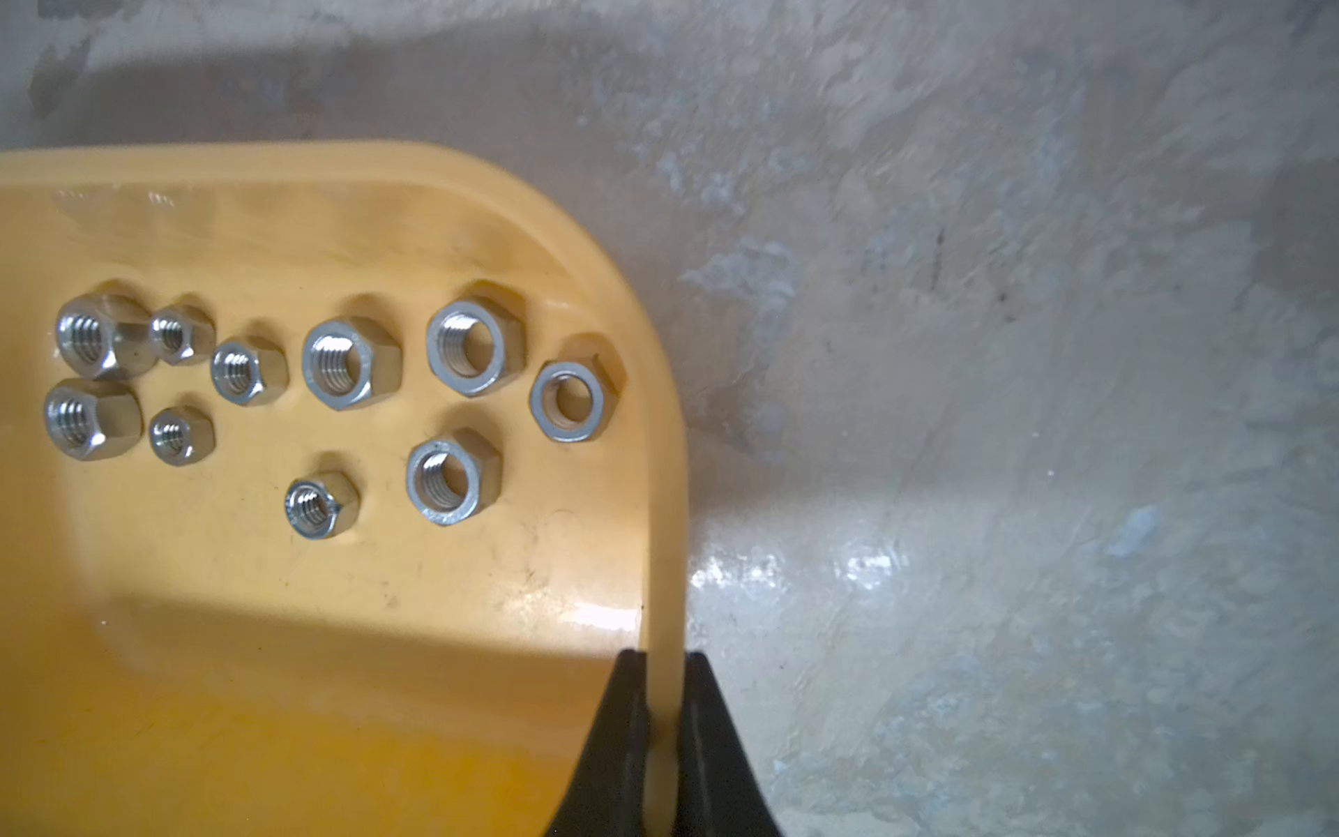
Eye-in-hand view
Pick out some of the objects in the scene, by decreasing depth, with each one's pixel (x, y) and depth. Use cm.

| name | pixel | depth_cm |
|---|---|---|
| silver hex nut | [180, 436] | 15.8 |
| silver hex nut | [181, 335] | 15.5 |
| silver hex nut | [322, 505] | 15.1 |
| silver hex nut | [245, 371] | 14.9 |
| silver hex nut | [451, 479] | 14.1 |
| silver hex nut | [351, 362] | 14.1 |
| silver hex nut | [584, 420] | 13.7 |
| silver hex nut | [448, 329] | 13.0 |

